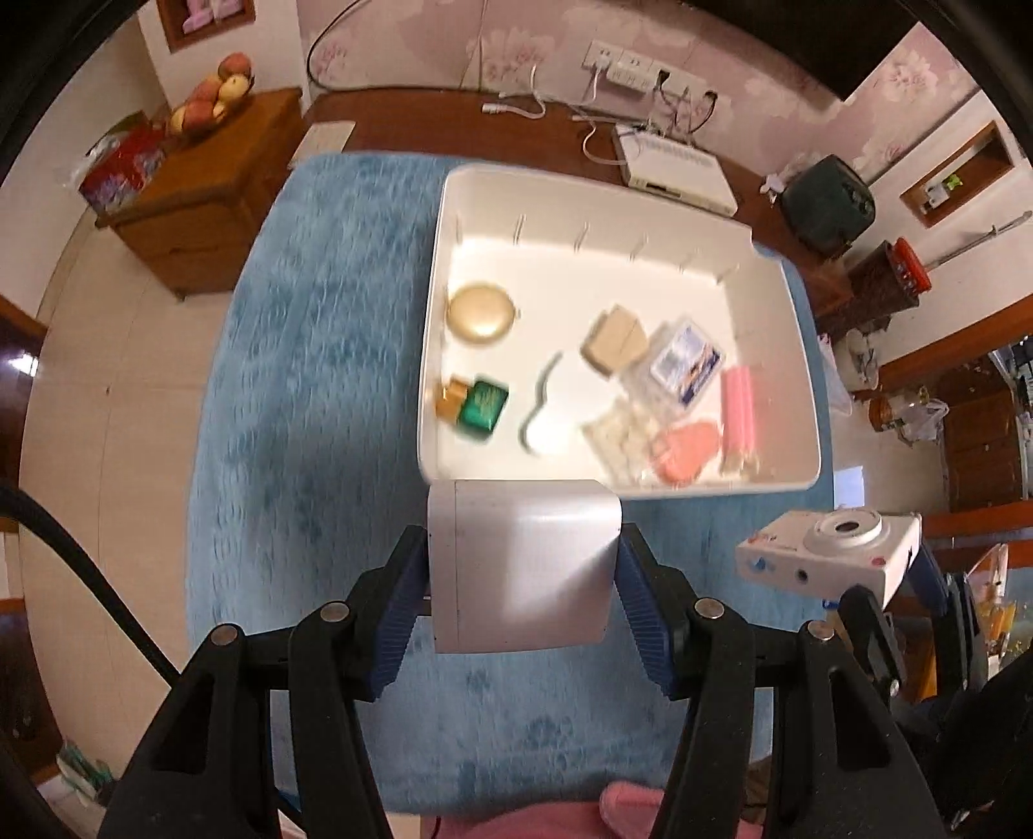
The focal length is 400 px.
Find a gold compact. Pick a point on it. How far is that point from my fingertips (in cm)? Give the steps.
Where the fingertips would meet: at (516, 535), depth ≈ 13.1 cm
Gold compact: at (481, 313), depth ≈ 30.6 cm
Forward = object depth - fingertip depth = 30.6 - 13.1 = 17.5 cm
Right of the fingertips ≈ -2.8 cm
Down from the fingertips ≈ -12.9 cm
Distance = √(forward² + right² + down²) = √(17.5² + (-2.8)² + (-12.9)²) = 21.9 cm
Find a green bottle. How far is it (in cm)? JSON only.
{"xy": [481, 407], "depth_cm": 26.8}
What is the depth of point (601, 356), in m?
0.306
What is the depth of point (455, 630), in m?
0.106
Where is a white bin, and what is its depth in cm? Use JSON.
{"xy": [801, 388], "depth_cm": 28.0}
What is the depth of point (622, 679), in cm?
28.3
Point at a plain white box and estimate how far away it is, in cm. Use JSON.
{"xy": [521, 568], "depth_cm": 10.6}
